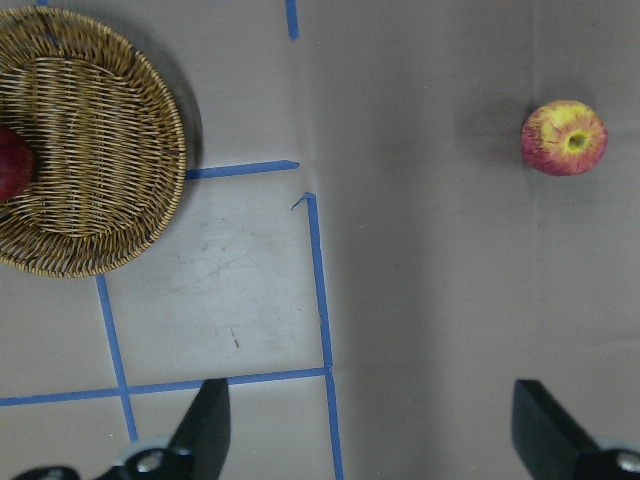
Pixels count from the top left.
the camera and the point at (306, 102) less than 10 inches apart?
No.
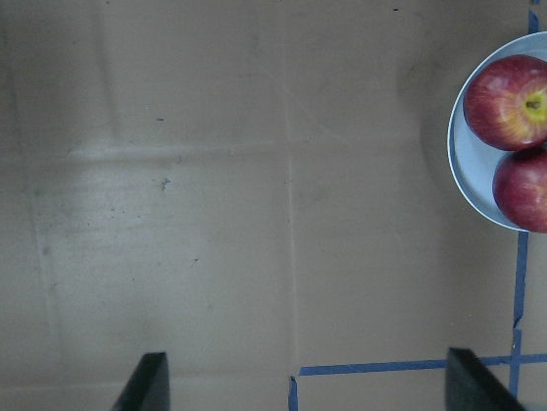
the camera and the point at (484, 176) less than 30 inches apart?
Yes.
